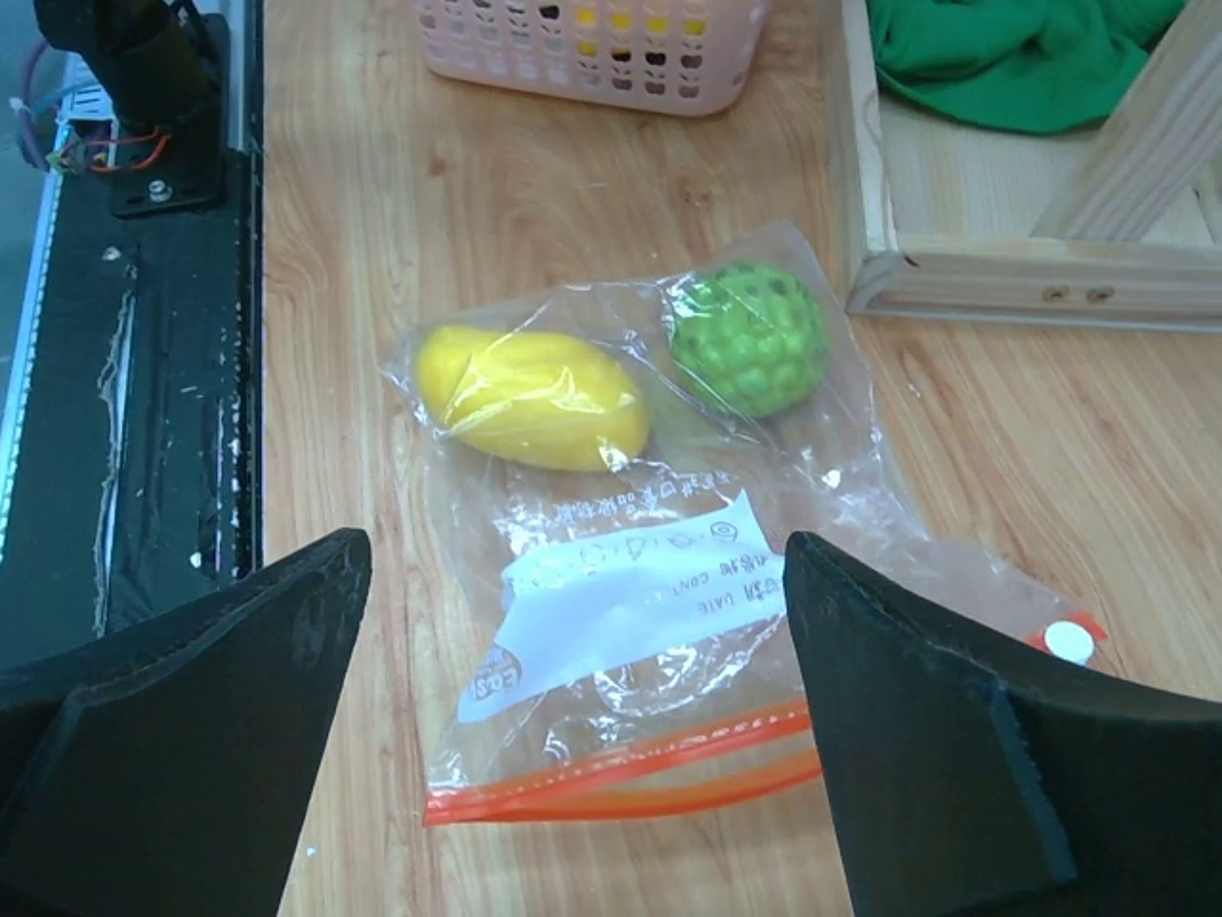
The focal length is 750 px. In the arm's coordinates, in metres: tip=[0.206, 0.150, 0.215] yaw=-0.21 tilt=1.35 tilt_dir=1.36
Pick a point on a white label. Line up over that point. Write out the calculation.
White label: at (600, 602)
Spot straight below the gripper: (584, 676)
Offset right in the picture ≈ 0.005 m
Offset up in the picture ≈ 0.023 m
Picture right, in the arm's axes = (cos(yaw), sin(yaw)) = (cos(-0.21), sin(-0.21)) = (0.978, -0.208)
Picture up, in the arm's axes = (-sin(yaw), cos(yaw)) = (0.208, 0.978)
Move = offset right × picture right + offset up × picture up = 0.005 × (0.978, -0.208) + 0.023 × (0.208, 0.978) = (0.010, 0.021) m
New position = tip + move = (0.206, 0.150) + (0.010, 0.021) = (0.216, 0.171) m
Length of the move = √(0.010² + 0.021²) = 0.023 m
Lined up before the move (within 0.02 m)? 0.023 ≥ 0.02, so no
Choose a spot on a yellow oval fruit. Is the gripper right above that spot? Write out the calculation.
Yellow oval fruit: at (541, 400)
Spot straight below the gripper: (584, 676)
Offset right in the picture ≈ -0.021 m
Offset up in the picture ≈ 0.121 m
Picture right, in the arm's axes = (cos(yaw), sin(yaw)) = (cos(-0.21), sin(-0.21)) = (0.978, -0.208)
Picture up, in the arm's axes = (-sin(yaw), cos(yaw)) = (0.208, 0.978)
Move = offset right × picture right + offset up × picture up = -0.021 × (0.978, -0.208) + 0.121 × (0.208, 0.978) = (0.005, 0.123) m
New position = tip + move = (0.206, 0.150) + (0.005, 0.123) = (0.211, 0.273) m
Length of the move = √(0.005² + 0.123²) = 0.123 m
Lined up (within 0.02 m)? 0.123 ≥ 0.02, so no
